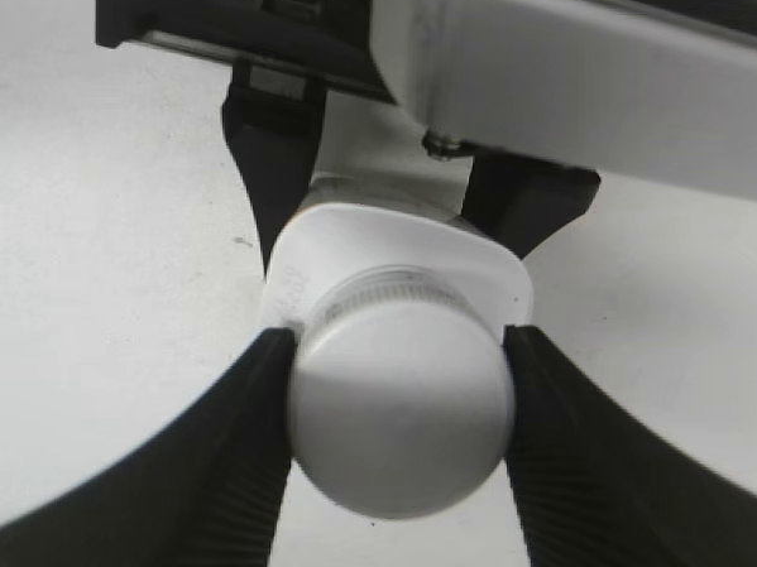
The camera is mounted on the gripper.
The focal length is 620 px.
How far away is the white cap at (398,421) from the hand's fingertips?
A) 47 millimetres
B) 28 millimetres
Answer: B
